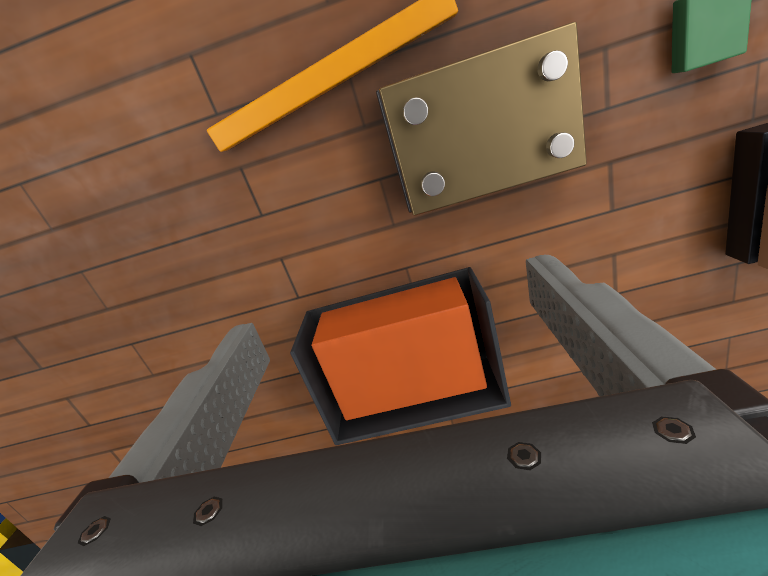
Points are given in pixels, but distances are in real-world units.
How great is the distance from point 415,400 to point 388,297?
0.114 meters

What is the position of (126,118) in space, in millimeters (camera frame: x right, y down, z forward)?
(-242, -159, 351)

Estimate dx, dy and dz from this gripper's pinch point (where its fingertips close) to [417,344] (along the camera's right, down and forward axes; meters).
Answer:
(0.031, 0.046, 0.216)

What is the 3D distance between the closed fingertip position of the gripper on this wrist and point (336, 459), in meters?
0.092

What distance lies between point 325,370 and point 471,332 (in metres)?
0.152

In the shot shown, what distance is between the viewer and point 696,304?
0.433 m

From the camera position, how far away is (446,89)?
30.3cm

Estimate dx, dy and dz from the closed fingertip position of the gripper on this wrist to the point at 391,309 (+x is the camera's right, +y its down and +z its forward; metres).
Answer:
(0.006, 0.012, 0.233)

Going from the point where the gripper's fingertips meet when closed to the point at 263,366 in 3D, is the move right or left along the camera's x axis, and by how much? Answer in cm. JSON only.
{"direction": "left", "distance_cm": 5.2}

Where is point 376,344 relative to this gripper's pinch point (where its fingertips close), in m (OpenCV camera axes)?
(-0.010, 0.046, 0.216)

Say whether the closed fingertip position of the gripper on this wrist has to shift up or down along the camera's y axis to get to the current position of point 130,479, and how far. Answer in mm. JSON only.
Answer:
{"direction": "down", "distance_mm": 34}

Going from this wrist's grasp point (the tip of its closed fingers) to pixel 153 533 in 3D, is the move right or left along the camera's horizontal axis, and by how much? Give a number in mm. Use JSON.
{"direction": "left", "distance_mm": 39}

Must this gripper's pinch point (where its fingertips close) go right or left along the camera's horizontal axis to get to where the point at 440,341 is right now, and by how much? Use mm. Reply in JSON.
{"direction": "right", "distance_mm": 53}

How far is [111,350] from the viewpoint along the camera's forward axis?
1.514ft

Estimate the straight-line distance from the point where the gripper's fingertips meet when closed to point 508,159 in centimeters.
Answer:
23.7

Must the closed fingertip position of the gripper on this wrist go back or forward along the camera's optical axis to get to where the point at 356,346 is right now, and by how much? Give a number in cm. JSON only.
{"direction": "forward", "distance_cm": 21.7}

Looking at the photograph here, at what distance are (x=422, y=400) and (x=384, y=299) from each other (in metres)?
0.115

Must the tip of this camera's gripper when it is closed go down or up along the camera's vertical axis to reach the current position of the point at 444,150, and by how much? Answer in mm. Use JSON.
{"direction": "up", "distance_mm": 129}

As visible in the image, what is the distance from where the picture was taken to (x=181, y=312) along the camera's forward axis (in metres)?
0.439

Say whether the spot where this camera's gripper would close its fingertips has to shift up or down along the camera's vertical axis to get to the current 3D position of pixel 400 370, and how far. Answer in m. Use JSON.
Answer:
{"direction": "down", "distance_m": 0.074}
